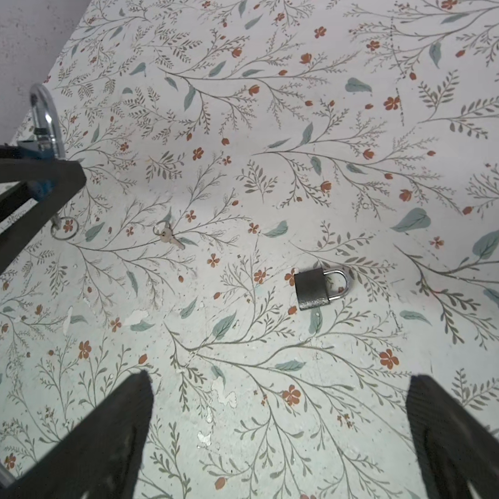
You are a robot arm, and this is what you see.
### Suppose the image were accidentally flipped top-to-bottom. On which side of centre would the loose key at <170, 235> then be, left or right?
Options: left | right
left

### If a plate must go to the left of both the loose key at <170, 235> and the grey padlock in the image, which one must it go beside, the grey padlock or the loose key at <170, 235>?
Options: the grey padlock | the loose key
the loose key

